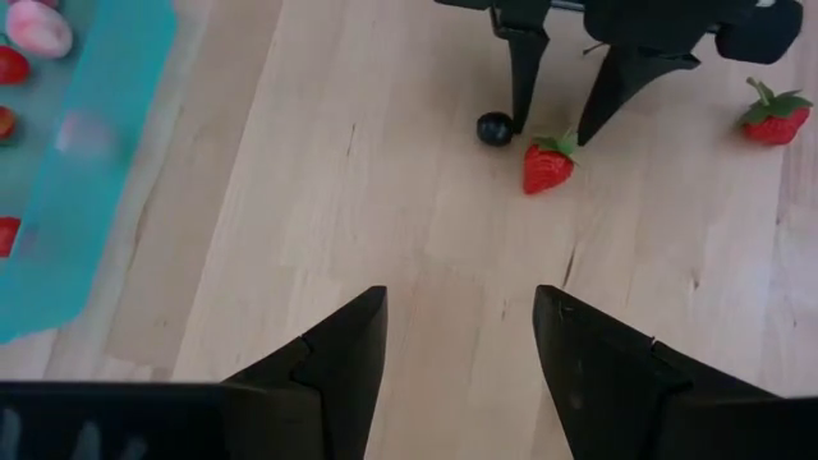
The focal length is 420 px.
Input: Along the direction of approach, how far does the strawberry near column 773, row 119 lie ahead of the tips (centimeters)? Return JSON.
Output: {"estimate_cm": 18.9}
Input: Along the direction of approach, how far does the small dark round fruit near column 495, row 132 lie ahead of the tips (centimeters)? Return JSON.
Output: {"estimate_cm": 18.6}
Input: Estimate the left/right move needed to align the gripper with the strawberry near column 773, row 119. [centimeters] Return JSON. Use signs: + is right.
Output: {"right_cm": 23.1}
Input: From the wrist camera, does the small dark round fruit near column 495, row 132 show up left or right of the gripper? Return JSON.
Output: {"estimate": "right"}
